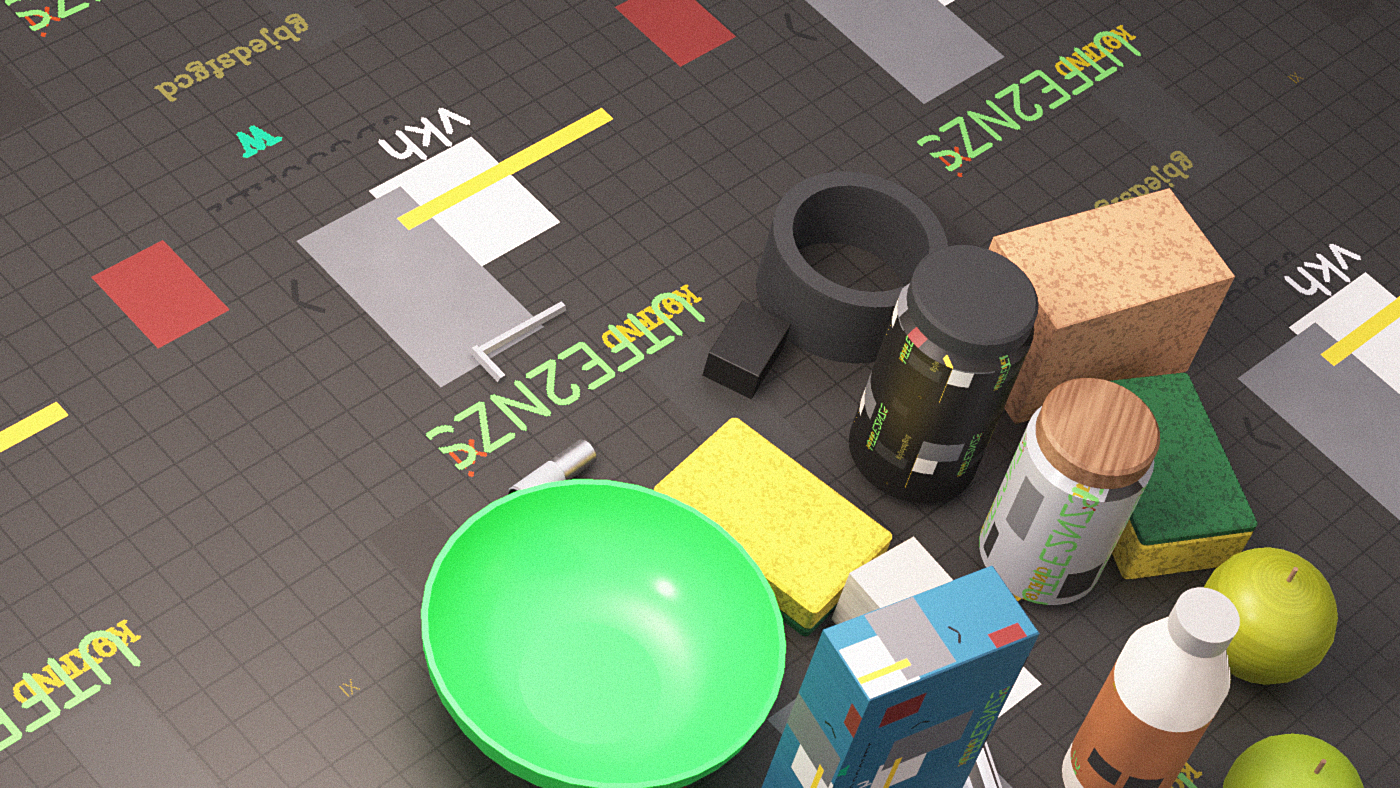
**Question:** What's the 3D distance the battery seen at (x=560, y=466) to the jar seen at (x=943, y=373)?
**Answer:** 0.20 metres

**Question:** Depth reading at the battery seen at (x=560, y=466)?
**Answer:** 1.43 metres

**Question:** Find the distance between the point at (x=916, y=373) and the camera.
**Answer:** 1.40 metres

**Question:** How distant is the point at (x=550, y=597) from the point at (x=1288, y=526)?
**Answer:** 0.41 metres

